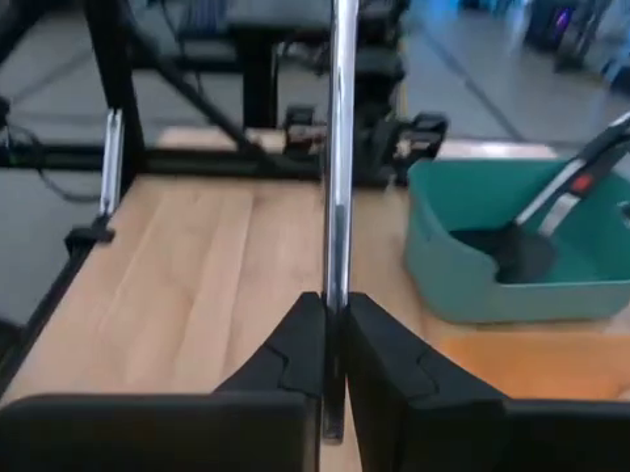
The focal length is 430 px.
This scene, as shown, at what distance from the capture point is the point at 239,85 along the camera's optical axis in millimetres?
1129

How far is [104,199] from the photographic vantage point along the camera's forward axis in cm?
61.7

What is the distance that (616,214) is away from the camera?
1.776ft

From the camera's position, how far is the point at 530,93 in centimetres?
369.6

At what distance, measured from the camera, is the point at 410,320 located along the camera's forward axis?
0.487m

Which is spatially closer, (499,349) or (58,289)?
(499,349)

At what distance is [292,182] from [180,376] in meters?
0.388

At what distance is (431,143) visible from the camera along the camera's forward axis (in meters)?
0.492

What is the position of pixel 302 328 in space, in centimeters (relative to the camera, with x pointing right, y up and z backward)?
(-0.2, -1.8, -8.2)

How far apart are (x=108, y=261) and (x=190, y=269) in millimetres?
110

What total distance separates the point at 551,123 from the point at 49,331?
139.65 inches

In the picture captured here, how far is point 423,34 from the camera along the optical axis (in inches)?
201.28

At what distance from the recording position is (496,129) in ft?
10.099

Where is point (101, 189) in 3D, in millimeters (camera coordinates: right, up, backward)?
(-318, 69, -623)

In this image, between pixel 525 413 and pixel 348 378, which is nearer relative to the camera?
pixel 525 413

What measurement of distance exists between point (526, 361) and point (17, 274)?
0.584 meters

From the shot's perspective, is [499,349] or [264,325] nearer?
[499,349]

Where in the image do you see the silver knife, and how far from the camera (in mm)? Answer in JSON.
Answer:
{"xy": [339, 278], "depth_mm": 103}
